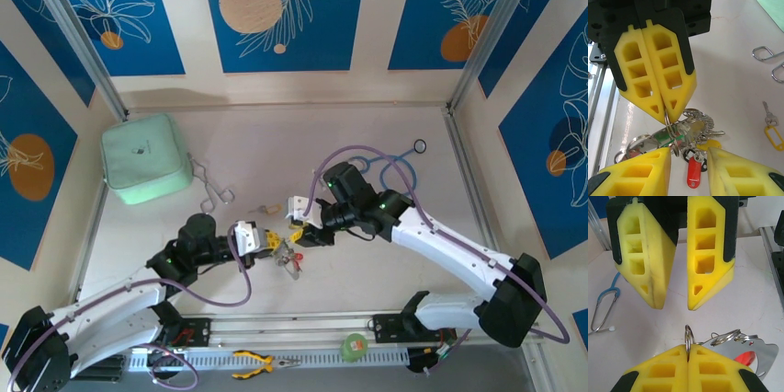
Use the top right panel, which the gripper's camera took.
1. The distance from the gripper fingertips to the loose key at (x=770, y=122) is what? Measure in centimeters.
26.7 cm.
